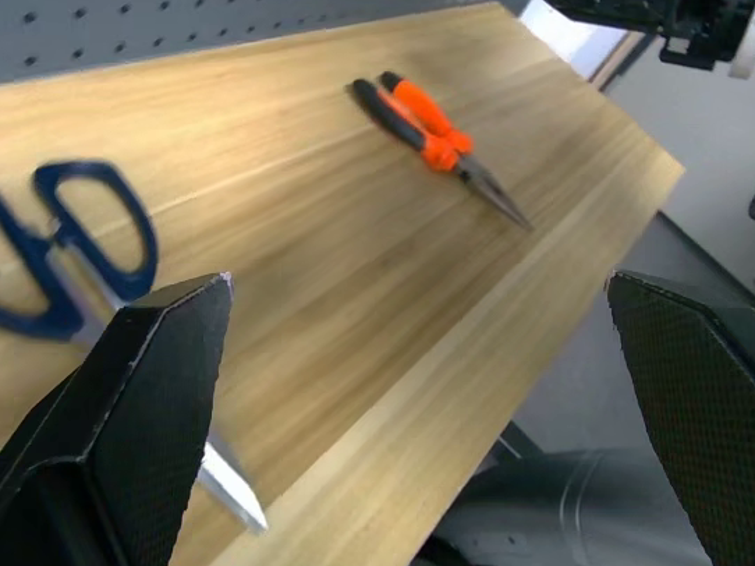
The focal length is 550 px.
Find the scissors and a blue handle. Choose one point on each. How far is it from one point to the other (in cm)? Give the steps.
Scissors: pixel (406, 112), depth ≈ 41.3 cm
Blue handle: pixel (59, 321), depth ≈ 21.6 cm
Difference in the image plane ≈ 19.8 cm
Depth difference = 41.3 − 21.6 = 19.7 cm
Distance = √(difference in the image plane² + depth difference²) = √(19.8² + 19.7²) = 27.9 cm
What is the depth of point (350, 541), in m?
0.221
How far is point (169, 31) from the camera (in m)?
0.328
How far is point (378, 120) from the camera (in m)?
0.386
